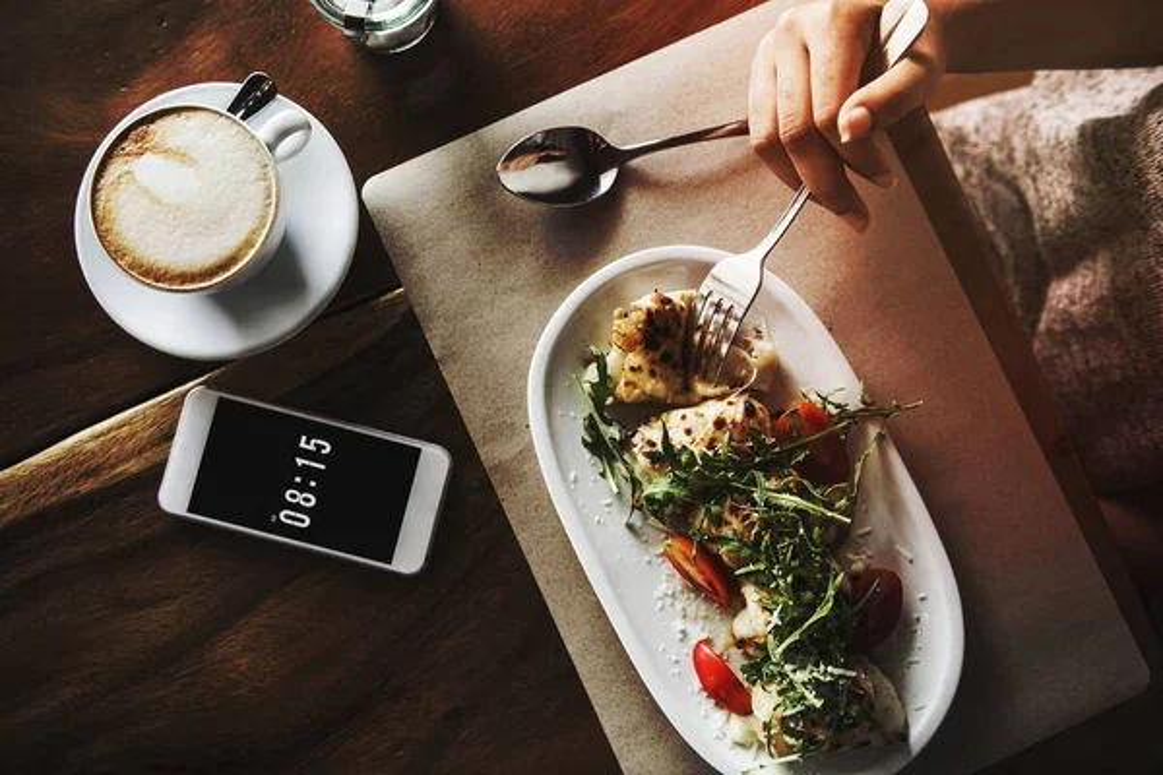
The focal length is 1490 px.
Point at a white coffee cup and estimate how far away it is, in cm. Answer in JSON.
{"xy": [192, 194], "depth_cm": 70.7}
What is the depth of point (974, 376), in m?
0.782
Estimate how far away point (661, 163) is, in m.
0.787
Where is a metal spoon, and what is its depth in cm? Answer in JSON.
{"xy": [582, 161], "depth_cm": 76.9}
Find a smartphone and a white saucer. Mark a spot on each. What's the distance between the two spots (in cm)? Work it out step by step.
Smartphone: at (305, 481), depth ≈ 75.7 cm
White saucer: at (260, 293), depth ≈ 73.8 cm
Offset in the image plane ≈ 9.6 cm
Depth offset = 75.7 - 73.8 = 1.9 cm
Straight-line distance = √(offset in the image plane² + depth offset²) = √(9.6² + 1.9²) = 9.8 cm
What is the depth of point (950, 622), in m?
0.747
